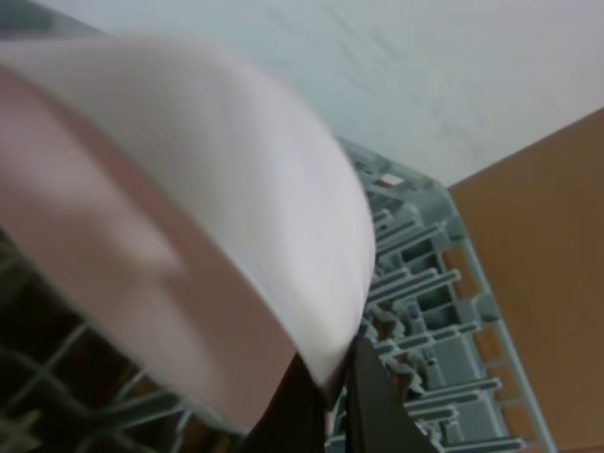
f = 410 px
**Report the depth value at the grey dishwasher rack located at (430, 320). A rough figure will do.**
46 centimetres

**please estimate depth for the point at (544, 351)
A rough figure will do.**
54 centimetres

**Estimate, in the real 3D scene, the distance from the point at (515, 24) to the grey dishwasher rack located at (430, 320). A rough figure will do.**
31 centimetres

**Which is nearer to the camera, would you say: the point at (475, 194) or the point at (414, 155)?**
The point at (414, 155)

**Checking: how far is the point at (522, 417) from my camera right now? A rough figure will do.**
39 centimetres

